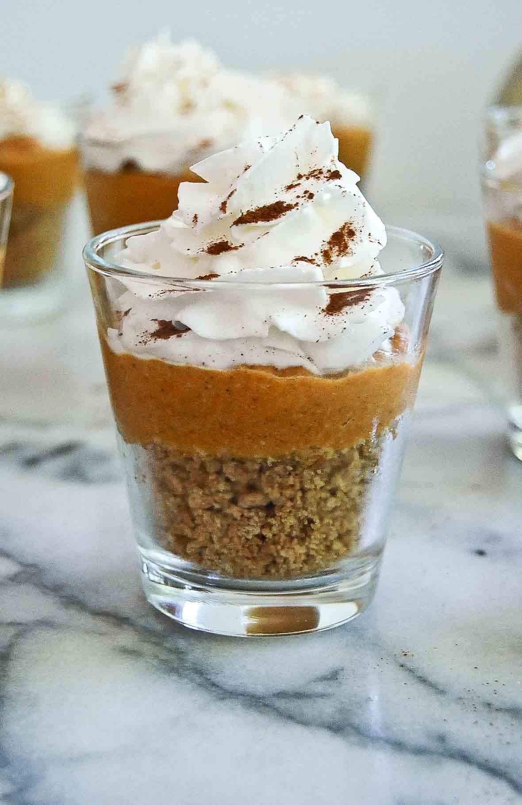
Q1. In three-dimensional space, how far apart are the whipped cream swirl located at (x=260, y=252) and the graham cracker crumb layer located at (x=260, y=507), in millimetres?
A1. around 45 millimetres

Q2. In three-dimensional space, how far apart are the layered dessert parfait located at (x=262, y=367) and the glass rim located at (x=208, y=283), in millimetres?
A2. around 17 millimetres

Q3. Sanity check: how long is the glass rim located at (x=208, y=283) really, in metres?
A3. around 0.063 metres

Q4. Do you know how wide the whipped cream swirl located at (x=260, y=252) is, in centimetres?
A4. around 5.2 centimetres

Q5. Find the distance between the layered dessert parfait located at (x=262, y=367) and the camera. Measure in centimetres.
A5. around 26.0 centimetres

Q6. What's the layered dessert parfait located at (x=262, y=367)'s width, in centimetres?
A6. around 5.5 centimetres

